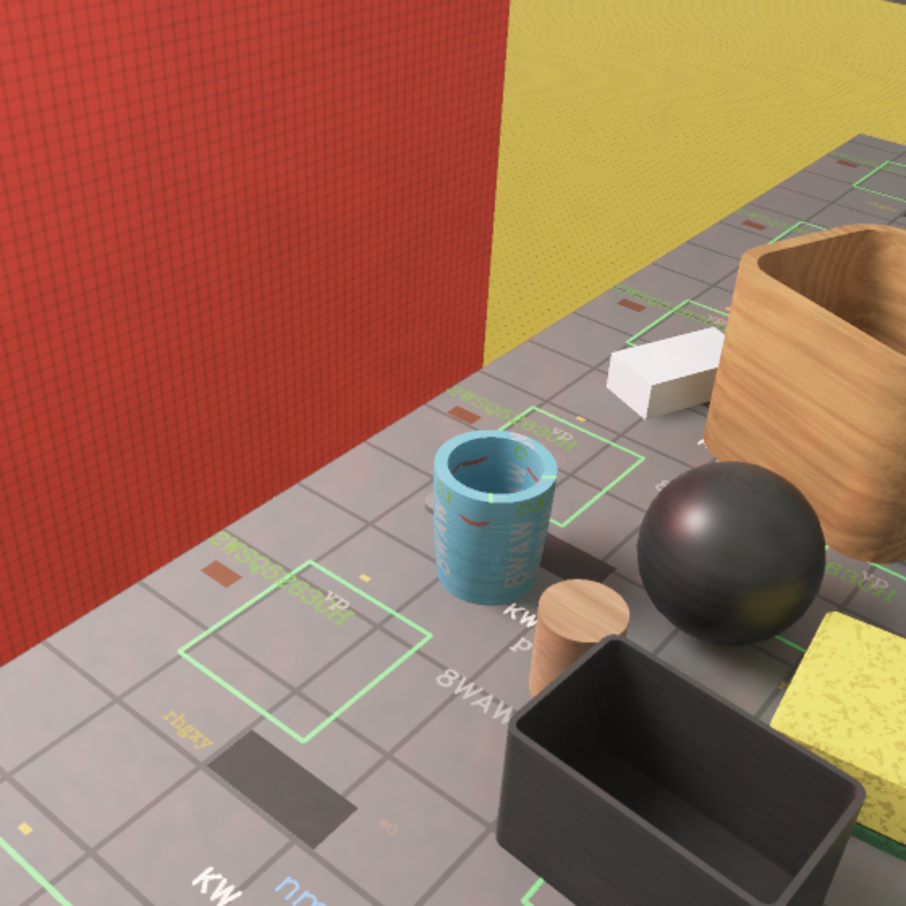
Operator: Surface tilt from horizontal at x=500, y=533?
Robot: Around 88 deg.
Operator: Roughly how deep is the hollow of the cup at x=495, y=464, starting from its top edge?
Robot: Around 1.8in.
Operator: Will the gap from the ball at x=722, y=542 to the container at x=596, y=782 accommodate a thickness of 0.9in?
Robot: Yes.
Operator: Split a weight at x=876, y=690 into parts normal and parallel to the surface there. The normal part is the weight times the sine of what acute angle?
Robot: Around 90 deg.
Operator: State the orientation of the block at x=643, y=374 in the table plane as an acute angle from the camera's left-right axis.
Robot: Around 29 deg.
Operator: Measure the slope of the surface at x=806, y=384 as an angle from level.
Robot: Around 90 deg.
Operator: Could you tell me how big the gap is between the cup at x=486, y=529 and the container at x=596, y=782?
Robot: Around 2.7in.
